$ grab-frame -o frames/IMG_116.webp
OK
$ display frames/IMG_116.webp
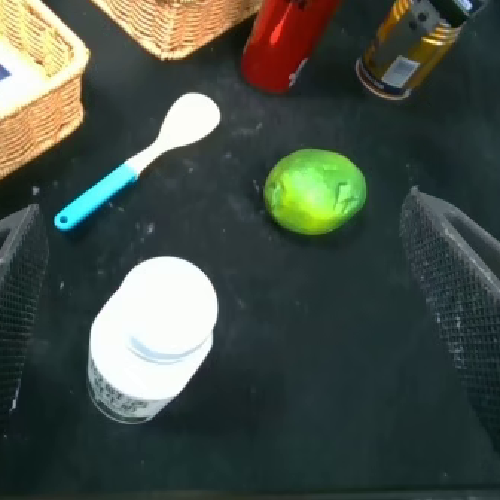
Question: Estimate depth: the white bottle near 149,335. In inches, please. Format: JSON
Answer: {"answer_in": 7.2}

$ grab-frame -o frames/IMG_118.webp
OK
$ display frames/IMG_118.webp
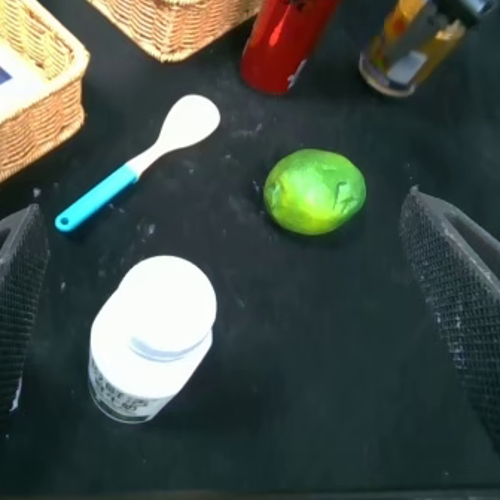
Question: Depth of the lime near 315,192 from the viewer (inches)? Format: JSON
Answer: {"answer_in": 13.8}

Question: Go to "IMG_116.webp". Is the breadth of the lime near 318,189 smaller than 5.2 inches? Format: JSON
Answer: {"answer": true}

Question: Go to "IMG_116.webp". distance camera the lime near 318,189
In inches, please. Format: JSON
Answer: {"answer_in": 13.7}

